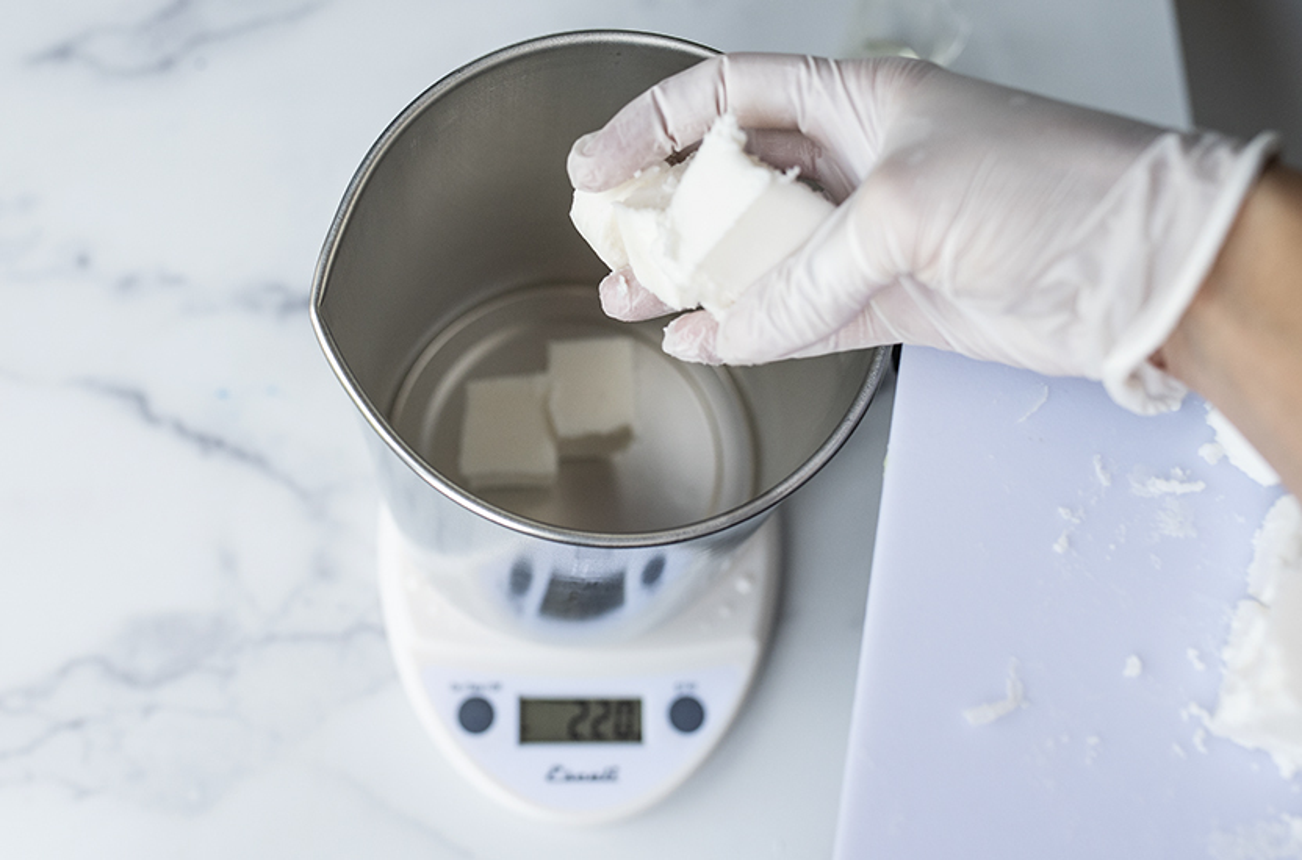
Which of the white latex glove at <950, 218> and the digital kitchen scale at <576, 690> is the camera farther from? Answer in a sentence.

Of the white latex glove at <950, 218> and the digital kitchen scale at <576, 690>, the one with the larger depth is the digital kitchen scale.

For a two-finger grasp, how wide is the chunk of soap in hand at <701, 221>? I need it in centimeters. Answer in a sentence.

The chunk of soap in hand at <701, 221> is roughly 7.1 cm across.

